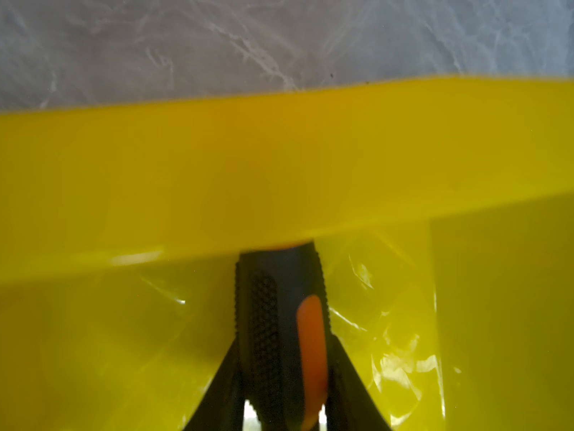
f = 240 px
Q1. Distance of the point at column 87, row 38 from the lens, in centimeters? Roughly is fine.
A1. 9 centimeters

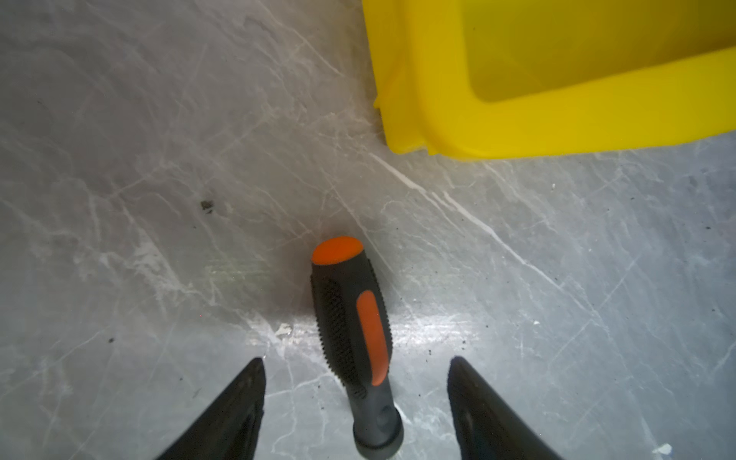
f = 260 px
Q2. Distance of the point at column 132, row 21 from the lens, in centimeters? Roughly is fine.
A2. 11 centimeters

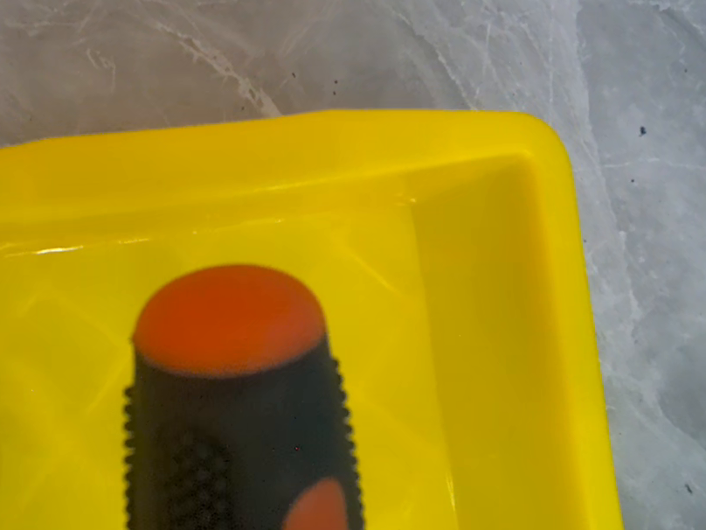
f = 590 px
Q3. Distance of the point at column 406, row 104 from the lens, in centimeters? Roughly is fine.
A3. 23 centimeters

